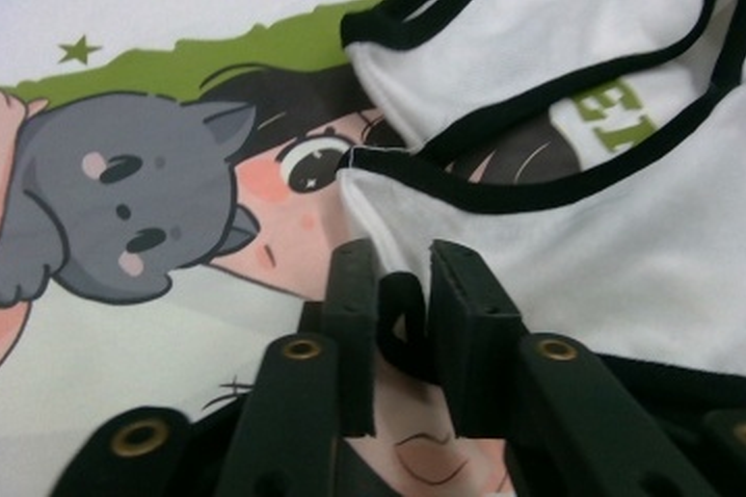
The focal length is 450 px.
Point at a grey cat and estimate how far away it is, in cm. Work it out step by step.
Pixel: (107, 206)
Edges: (7, 200), (233, 200)
Apparent span = 233 - 7 = 226 px
Actual span ~ 6.2 cm
Depth = focal length * actual span / apparent span = 450 * 6.2 / 226 = 12.3 cm
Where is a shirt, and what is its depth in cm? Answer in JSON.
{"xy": [397, 319], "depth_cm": 9.3}
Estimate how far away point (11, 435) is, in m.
0.097
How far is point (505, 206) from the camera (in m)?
0.110
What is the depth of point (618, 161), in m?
0.115
